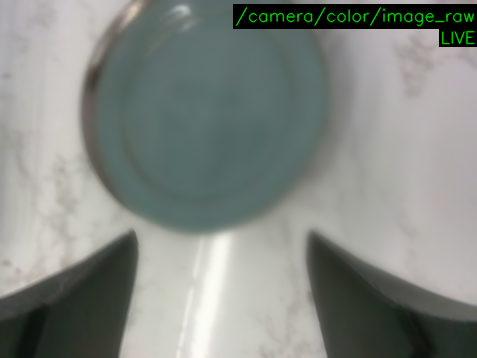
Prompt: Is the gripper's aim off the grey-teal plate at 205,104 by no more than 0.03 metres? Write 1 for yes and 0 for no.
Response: 0

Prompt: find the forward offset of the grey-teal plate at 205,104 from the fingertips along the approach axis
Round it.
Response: approx. 0.18 metres

